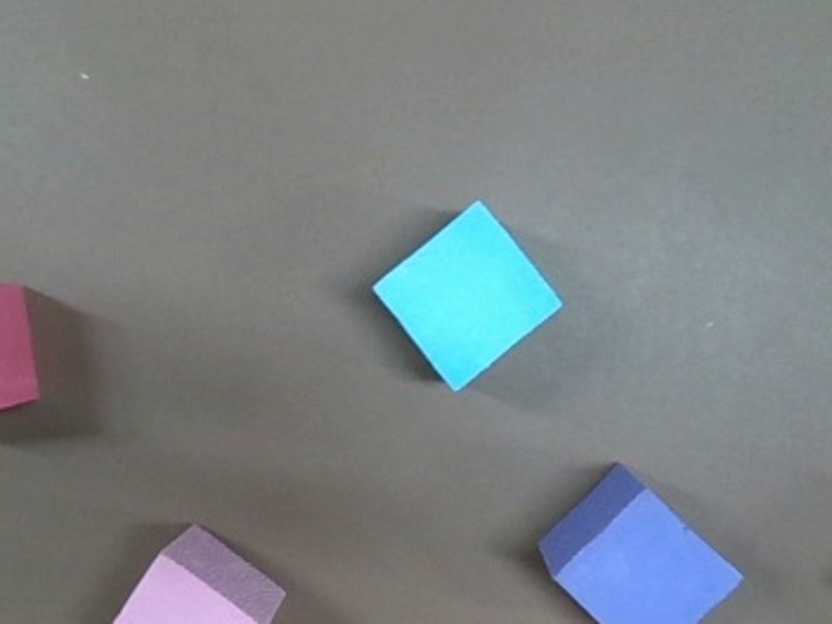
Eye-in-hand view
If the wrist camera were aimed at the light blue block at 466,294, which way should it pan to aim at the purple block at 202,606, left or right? left
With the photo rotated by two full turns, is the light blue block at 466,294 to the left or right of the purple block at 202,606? right
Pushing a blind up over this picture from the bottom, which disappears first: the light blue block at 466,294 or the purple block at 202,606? the purple block
